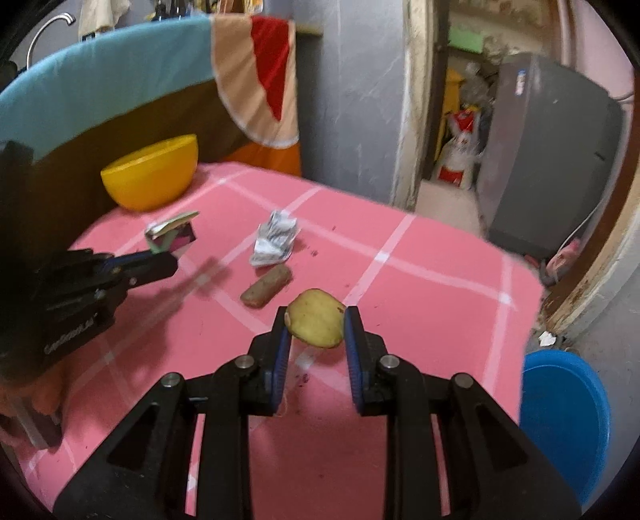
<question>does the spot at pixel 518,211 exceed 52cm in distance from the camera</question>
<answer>Yep</answer>
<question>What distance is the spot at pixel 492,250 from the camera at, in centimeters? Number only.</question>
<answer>17.9</answer>
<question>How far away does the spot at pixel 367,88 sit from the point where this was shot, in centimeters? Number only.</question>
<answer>46.5</answer>
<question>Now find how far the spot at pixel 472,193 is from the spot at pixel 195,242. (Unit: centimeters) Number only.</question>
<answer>146.8</answer>
